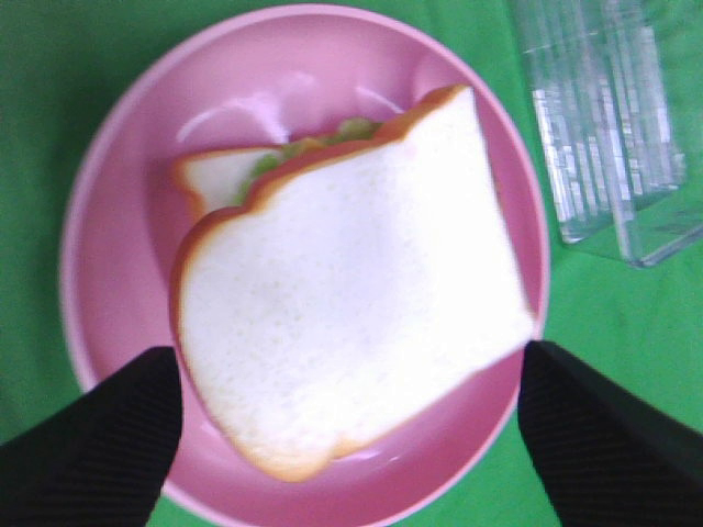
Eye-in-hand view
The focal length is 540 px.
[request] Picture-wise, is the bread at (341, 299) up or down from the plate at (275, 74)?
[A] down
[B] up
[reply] [A] down
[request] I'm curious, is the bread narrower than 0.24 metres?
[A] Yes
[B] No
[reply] [A] Yes
